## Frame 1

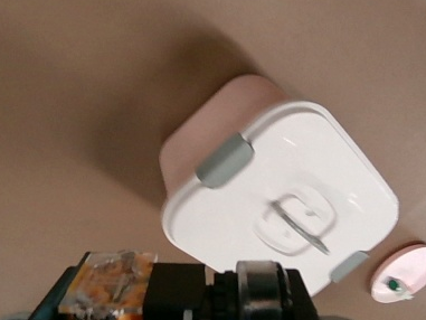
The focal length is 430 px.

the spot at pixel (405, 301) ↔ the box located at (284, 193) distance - 0.812 m
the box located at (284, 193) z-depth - 0.526 m
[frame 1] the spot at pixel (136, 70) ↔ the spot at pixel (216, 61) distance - 0.106 m
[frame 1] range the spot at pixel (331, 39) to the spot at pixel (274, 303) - 0.549 m
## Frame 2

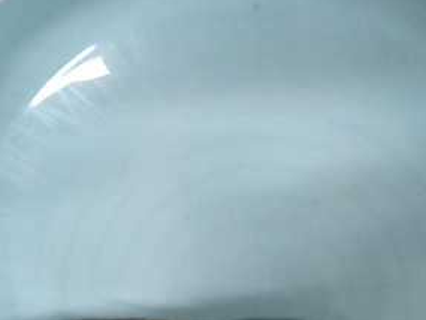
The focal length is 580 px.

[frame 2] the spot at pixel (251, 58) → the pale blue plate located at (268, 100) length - 0.010 m
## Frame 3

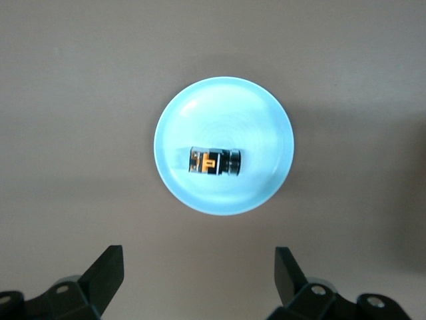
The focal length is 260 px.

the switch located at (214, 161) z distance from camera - 0.328 m
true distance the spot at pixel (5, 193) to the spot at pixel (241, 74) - 0.381 m
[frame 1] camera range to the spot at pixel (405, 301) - 1.144 m
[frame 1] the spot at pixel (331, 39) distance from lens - 0.608 m
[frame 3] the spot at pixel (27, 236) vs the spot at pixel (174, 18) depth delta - 0.067 m
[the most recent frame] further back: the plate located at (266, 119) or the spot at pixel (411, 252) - the spot at pixel (411, 252)
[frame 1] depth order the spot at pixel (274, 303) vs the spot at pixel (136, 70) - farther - the spot at pixel (136, 70)
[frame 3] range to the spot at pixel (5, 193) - 0.377 m
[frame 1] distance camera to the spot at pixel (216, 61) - 0.569 m
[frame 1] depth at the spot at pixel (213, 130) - 0.526 m
